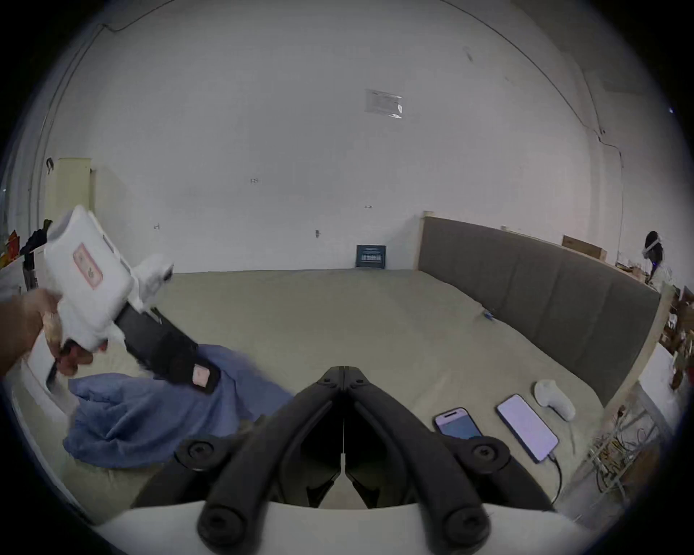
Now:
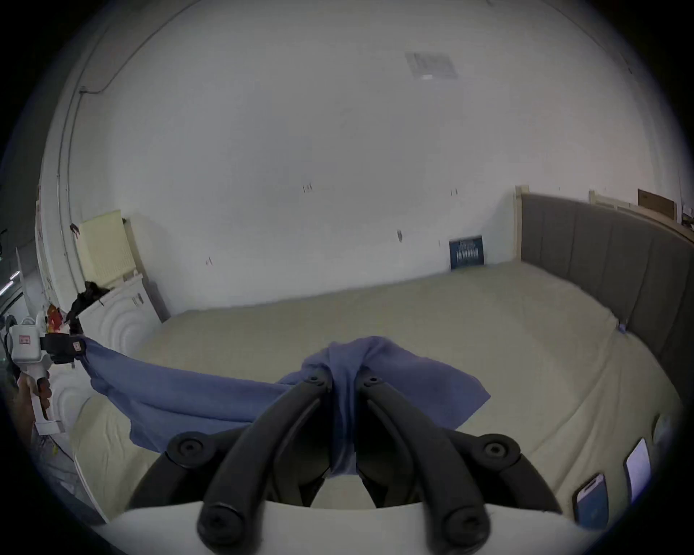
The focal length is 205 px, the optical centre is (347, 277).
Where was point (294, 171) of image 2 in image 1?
[247, 166]
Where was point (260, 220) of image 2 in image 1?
[210, 199]
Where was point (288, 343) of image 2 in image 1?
[213, 295]
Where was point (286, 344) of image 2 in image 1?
[211, 295]
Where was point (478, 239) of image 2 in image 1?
[383, 247]
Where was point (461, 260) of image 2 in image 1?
[365, 262]
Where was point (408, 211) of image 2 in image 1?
[327, 215]
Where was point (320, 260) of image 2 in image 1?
[250, 242]
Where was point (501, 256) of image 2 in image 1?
[401, 264]
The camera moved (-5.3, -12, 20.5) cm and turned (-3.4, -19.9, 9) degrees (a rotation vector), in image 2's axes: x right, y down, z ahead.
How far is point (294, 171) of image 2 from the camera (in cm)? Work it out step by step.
Same point in image 1: (247, 166)
Lens distortion: too large to triangulate
Estimated depth ≈ 76.6 cm
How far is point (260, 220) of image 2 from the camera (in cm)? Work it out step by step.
Same point in image 1: (210, 199)
Lens distortion: too large to triangulate
Estimated depth ≈ 85.2 cm
